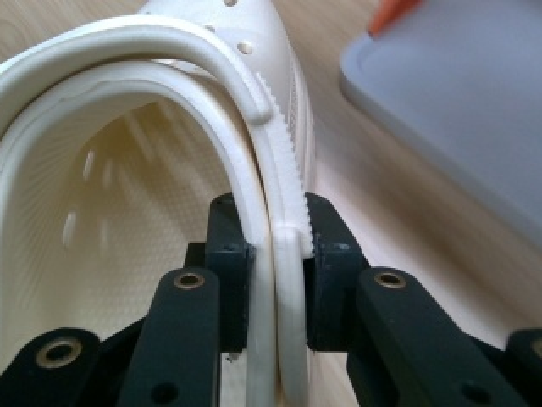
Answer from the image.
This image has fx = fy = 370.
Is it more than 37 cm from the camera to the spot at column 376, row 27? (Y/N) N
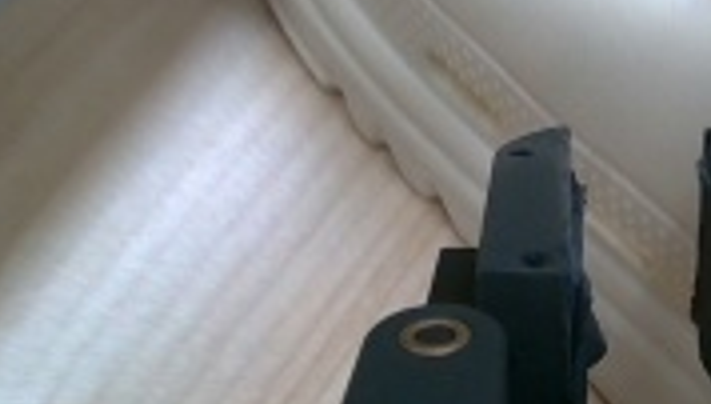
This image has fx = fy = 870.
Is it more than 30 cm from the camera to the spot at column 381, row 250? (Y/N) N
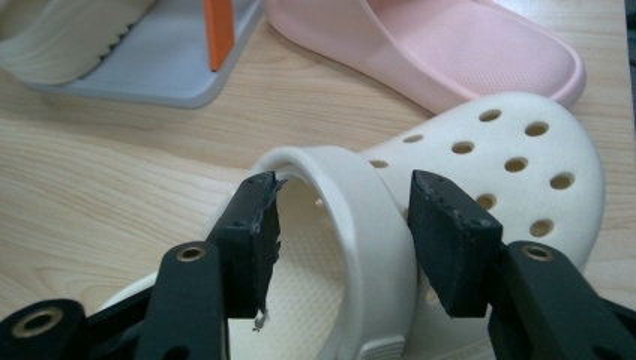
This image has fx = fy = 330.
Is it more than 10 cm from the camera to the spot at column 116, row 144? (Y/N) Y
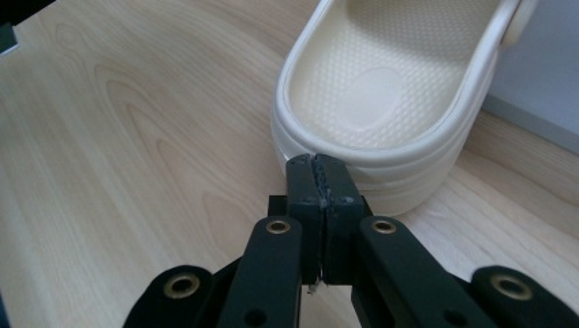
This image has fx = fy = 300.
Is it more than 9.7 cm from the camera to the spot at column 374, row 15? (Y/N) Y
